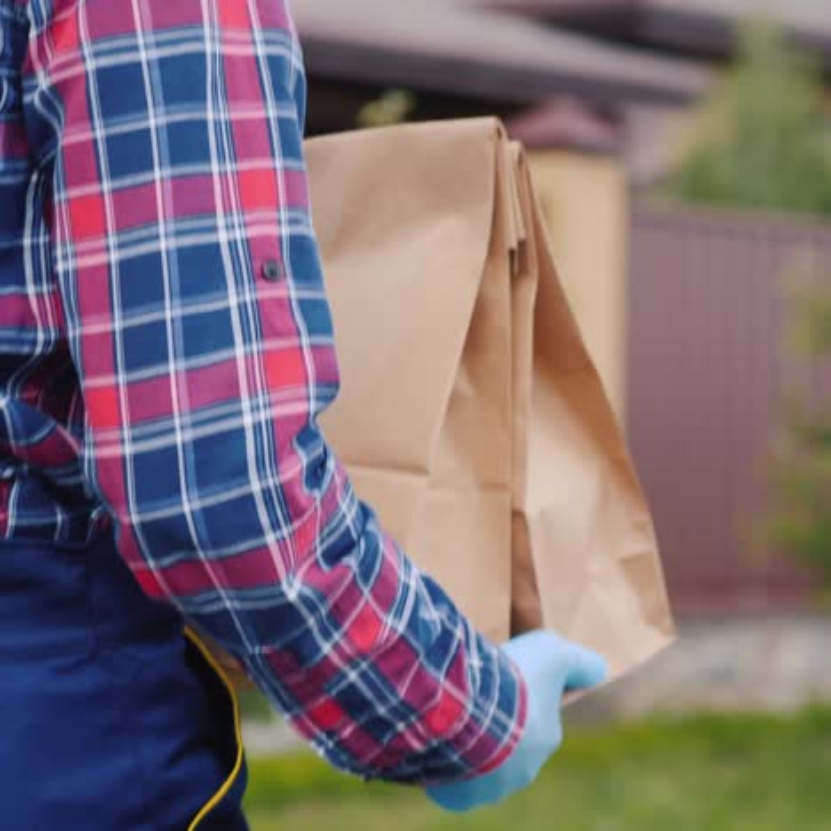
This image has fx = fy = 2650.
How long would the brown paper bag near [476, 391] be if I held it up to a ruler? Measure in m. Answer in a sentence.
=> It measures roughly 0.34 metres.
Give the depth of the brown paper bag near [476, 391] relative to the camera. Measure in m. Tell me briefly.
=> Maybe 1.50 metres.
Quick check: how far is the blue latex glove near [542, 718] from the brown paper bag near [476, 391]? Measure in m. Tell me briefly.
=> 0.19 metres or so.
